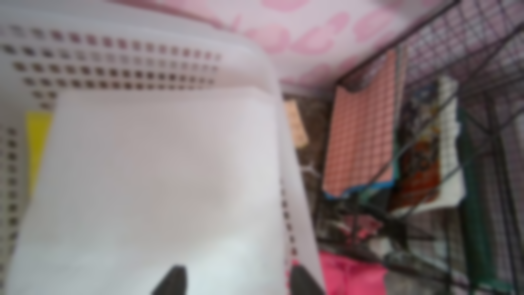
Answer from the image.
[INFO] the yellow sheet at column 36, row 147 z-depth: 7.0 inches.
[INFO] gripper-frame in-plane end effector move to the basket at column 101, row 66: Left by 4.5 inches and up by 3.2 inches.
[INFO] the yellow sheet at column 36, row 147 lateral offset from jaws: Left by 7.2 inches.
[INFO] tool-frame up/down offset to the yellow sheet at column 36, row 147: Up by 0.8 inches.
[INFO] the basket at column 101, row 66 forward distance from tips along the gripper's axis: 4.6 inches.
